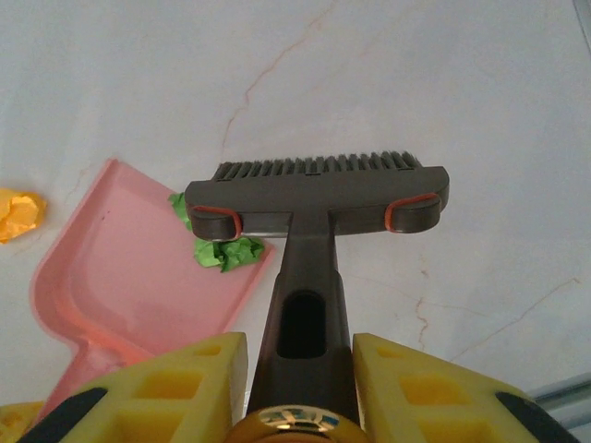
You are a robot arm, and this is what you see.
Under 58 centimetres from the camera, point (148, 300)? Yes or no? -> Yes
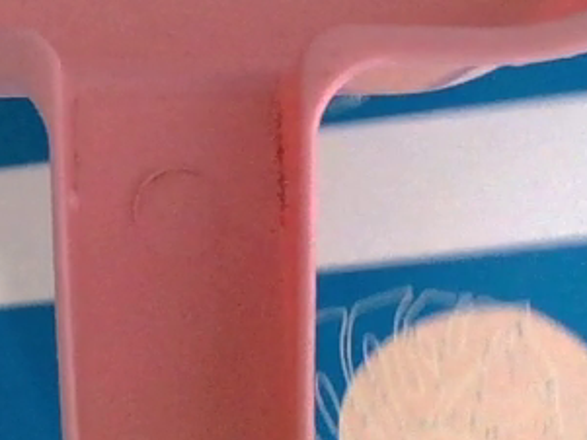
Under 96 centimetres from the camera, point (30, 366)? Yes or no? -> Yes
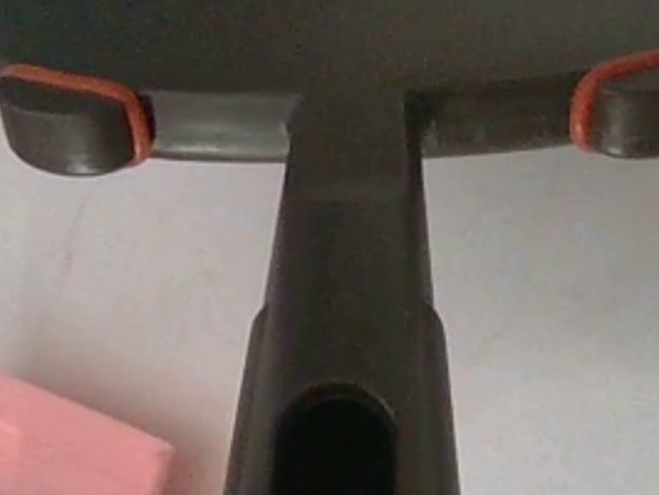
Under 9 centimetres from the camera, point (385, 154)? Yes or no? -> No
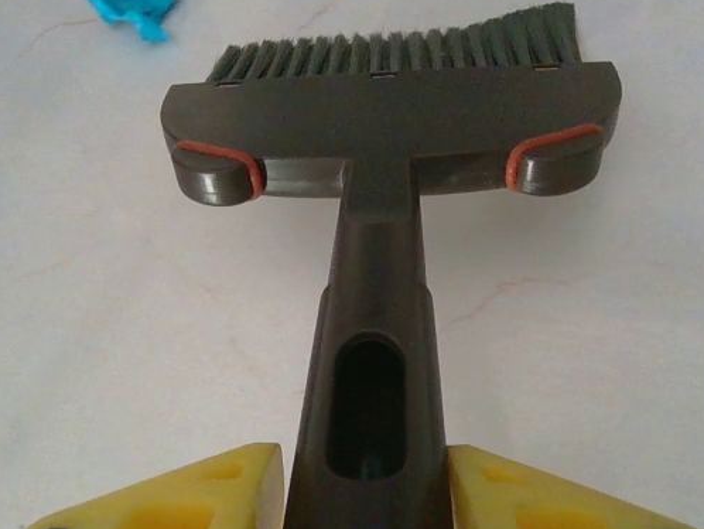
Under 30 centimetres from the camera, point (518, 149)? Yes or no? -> Yes
